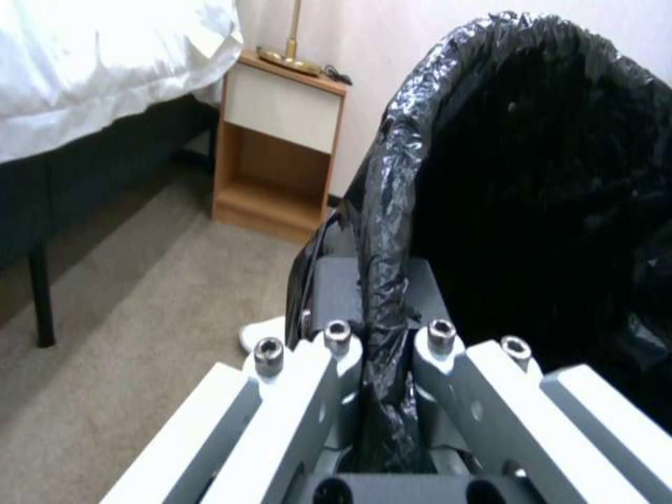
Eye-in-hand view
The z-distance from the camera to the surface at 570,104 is 166 mm.
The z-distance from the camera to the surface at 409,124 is 111 mm.
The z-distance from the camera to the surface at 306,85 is 1089 mm.
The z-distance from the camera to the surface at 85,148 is 643 mm.
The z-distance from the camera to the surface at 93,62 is 538 mm.
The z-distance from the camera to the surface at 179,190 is 1314 mm.
